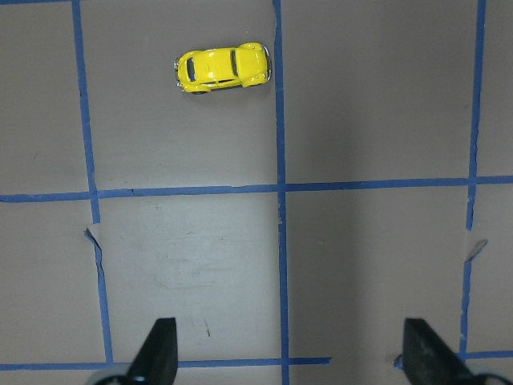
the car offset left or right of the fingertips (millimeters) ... left: 32
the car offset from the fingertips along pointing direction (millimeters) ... 286
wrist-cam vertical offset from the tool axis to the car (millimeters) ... up: 173
